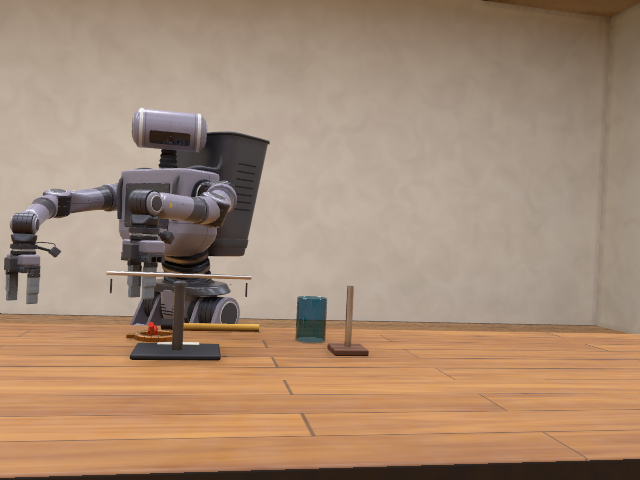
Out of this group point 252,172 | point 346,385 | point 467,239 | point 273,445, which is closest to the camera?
point 273,445

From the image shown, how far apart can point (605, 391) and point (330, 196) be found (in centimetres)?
607.8

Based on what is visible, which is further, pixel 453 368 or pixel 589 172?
pixel 589 172

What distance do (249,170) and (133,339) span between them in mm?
920

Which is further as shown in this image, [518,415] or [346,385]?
[346,385]

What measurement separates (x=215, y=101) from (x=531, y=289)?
15.216ft

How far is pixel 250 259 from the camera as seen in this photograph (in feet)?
22.748

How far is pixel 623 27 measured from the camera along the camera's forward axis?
7550mm

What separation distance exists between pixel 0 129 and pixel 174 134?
5417 millimetres

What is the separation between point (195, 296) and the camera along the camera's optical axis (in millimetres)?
2077

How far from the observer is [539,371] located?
124.6 cm

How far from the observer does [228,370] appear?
112.1cm

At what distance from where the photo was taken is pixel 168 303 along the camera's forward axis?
207.8 cm

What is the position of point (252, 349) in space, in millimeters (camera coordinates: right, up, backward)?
(-154, -249, -1336)

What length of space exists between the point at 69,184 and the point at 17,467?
645.8cm

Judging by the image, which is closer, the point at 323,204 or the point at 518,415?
the point at 518,415

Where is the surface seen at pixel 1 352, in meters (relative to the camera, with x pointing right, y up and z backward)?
(-0.642, -0.227, -1.183)

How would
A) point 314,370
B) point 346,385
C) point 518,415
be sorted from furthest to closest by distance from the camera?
point 314,370
point 346,385
point 518,415

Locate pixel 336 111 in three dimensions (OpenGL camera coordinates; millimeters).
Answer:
(200, 1557, -7107)

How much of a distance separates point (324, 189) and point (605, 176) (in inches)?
149.17

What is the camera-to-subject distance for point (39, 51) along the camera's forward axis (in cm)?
645.8

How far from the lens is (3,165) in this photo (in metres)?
6.405

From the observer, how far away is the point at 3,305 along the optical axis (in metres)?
6.425
